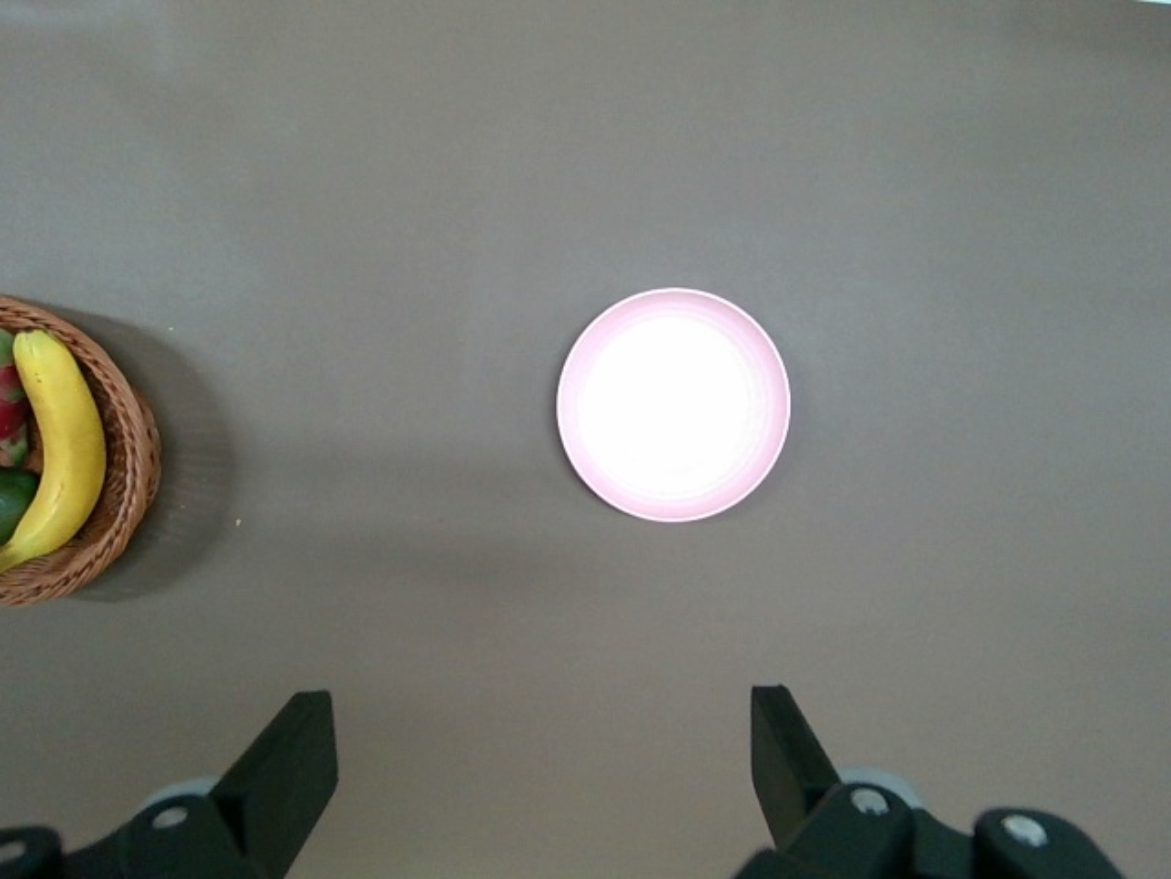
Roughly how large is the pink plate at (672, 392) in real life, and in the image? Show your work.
Physical size ≈ 19.7 cm
Edge pixels: (591, 487), (755, 323)
Size in pixels = √((755 - 591)² + (487 - 323)²) = 232 px
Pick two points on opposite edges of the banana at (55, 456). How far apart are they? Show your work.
Physical size ≈ 16.8 cm
Edge pixels: (50, 551), (63, 345)
Size in pixels = √((63 - 50)² + (551 - 345)²) = 206 px
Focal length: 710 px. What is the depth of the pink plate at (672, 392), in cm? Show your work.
Distance = focal length · physical size / size in pixels = 710 · 19.7 / 232 = 60.3 cm
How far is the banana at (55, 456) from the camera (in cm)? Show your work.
Distance = focal length · physical size / size in pixels = 710 · 16.8 / 206 = 57.9 cm
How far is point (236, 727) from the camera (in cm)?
64.6
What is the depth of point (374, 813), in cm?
65.2
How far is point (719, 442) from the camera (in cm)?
61.4
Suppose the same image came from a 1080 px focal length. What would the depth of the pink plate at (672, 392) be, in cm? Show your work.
Distance = focal length · physical size / size in pixels = 1080 · 19.7 / 232 = 91.7 cm
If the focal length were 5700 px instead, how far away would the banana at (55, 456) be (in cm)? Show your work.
Distance = focal length · physical size / size in pixels = 5700 · 16.8 / 206 = 464.9 cm
